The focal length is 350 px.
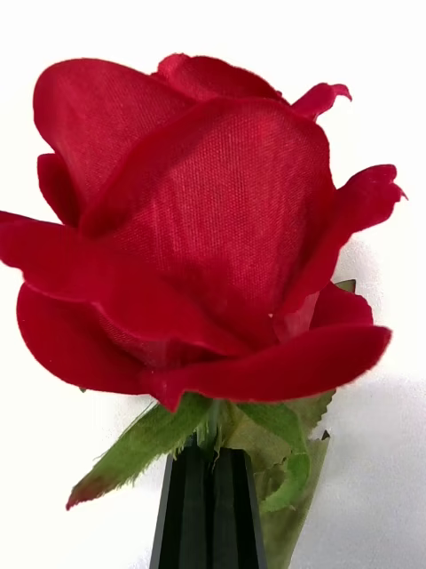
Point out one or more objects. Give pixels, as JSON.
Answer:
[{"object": "bloom", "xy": [195, 231]}]

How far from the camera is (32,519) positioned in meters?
0.12

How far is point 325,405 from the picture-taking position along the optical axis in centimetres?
11.5

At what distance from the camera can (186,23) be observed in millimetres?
124

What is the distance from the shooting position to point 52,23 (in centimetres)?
12.6

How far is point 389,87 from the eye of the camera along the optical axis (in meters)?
0.12

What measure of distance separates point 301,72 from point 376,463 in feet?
0.45

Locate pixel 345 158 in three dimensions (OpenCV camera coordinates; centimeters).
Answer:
(4.7, -4.4, 12.0)

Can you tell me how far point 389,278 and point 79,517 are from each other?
0.13 metres

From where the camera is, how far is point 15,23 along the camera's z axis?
0.13 meters

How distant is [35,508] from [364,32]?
202 mm

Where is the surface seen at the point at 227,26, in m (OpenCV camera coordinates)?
(0.006, -0.093, 0.124)

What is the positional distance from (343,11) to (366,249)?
0.09 meters

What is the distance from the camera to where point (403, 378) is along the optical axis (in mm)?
115

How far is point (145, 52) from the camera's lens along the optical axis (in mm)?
124
